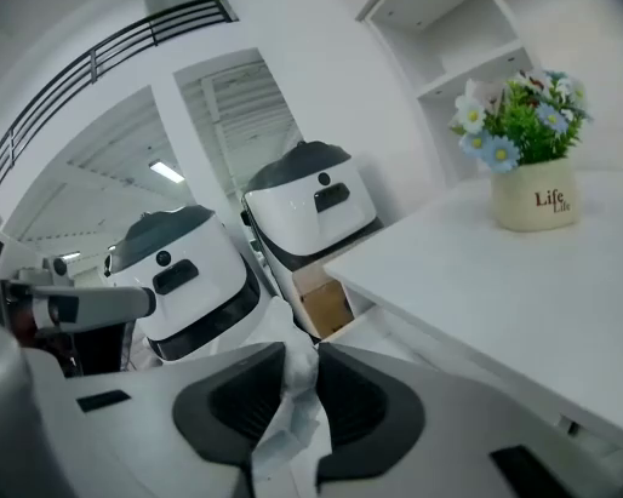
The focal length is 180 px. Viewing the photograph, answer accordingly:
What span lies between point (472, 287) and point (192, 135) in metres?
1.705

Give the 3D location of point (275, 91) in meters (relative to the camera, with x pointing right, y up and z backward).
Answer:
(-0.541, 2.472, -2.319)

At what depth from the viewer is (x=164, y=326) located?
518mm

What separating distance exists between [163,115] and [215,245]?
1358mm

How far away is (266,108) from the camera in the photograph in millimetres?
2686

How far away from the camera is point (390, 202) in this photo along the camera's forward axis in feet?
3.005

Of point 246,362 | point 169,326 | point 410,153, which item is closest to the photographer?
point 246,362

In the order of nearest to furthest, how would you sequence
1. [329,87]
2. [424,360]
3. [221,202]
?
[424,360] < [329,87] < [221,202]

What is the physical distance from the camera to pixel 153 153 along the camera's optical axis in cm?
211.5

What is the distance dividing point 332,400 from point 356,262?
0.720 feet

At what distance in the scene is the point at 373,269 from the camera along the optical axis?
0.803ft

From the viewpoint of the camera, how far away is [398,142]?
68.2cm

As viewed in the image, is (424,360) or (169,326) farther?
(169,326)

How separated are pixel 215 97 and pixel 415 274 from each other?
275.5cm

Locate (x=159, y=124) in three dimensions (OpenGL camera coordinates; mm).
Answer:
(-1966, 1647, -1677)

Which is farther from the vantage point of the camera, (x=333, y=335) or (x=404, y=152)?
(x=404, y=152)

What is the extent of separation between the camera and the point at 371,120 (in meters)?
0.736

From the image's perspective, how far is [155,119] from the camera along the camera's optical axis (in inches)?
61.53

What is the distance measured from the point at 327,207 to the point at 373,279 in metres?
0.537

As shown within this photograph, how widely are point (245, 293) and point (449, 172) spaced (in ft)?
2.583

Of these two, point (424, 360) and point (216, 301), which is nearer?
point (424, 360)

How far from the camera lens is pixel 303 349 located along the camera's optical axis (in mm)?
101

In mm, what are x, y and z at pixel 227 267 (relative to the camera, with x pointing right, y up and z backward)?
(-331, -71, -676)
